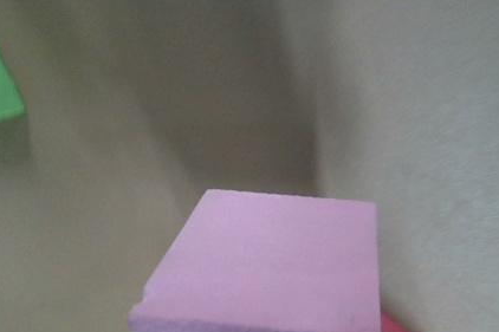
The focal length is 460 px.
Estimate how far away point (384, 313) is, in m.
0.253
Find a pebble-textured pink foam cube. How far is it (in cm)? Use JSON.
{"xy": [254, 324], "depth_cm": 10.8}
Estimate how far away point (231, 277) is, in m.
0.121
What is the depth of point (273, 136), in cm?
22.7
